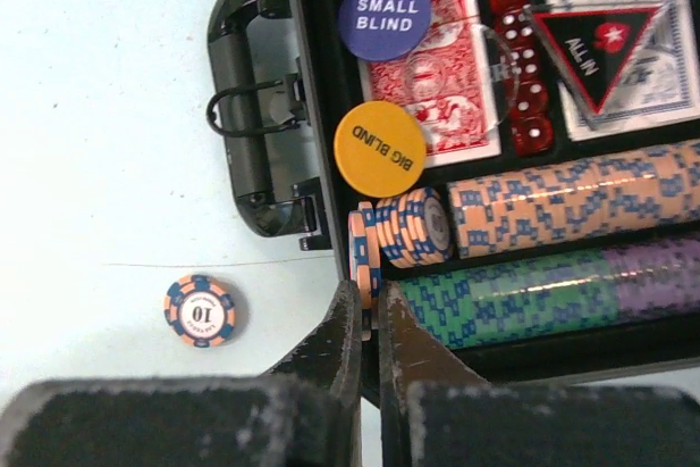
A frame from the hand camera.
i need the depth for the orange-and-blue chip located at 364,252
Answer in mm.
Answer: around 137mm
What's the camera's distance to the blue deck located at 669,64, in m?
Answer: around 0.239m
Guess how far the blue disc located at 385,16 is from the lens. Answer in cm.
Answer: around 24.2cm
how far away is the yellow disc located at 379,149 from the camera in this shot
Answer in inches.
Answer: around 9.5in
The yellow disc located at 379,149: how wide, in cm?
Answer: around 4.7cm
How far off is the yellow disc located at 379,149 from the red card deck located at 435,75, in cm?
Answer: around 4.8cm
